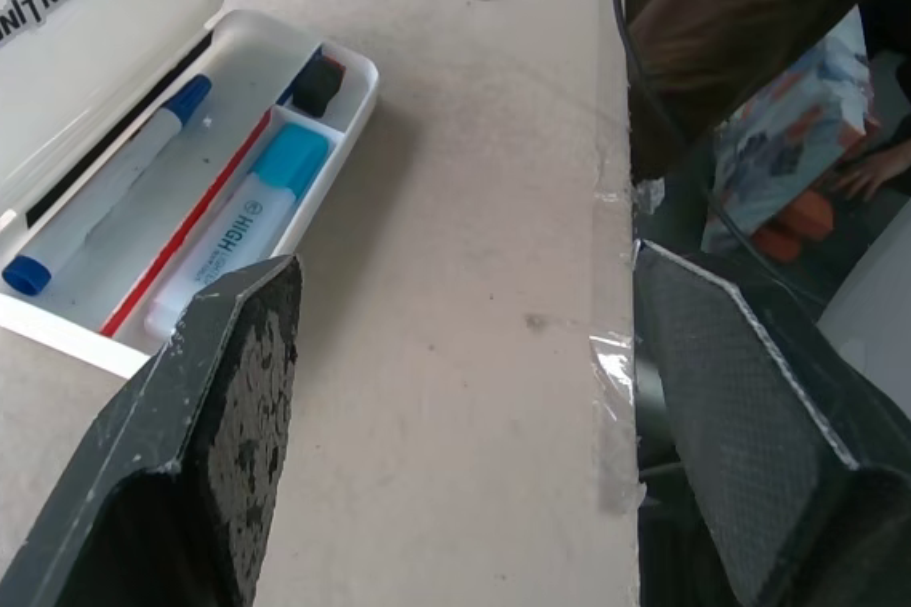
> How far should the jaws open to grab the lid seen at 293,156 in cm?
2.4
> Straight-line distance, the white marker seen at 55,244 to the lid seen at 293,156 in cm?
9.8
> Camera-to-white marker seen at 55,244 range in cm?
21.2
